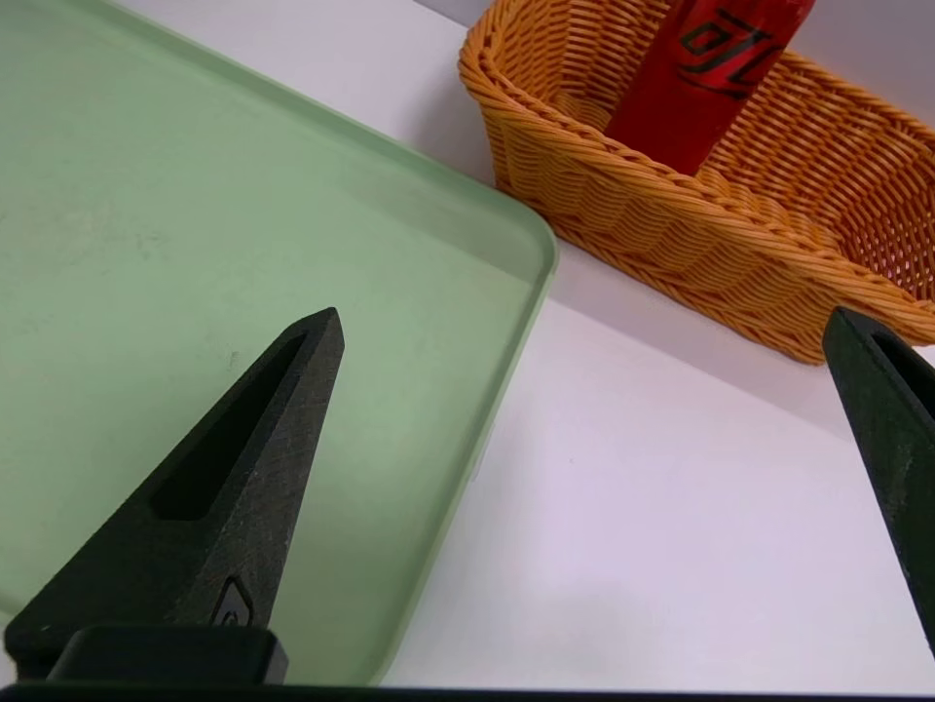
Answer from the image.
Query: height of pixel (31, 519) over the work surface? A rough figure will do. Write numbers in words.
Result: Zero centimetres
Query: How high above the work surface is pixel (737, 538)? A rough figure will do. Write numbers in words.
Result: Zero centimetres
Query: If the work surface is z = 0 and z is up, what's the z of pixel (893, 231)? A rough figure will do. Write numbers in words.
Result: Five centimetres
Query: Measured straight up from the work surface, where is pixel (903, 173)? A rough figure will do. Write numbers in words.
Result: Six centimetres
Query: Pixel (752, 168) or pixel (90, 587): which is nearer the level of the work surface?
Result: Pixel (752, 168)
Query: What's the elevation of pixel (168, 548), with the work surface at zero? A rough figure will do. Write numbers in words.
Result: Seventeen centimetres
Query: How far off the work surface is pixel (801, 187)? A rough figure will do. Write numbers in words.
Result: Three centimetres
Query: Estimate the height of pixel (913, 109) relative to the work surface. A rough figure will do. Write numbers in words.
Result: Nine centimetres
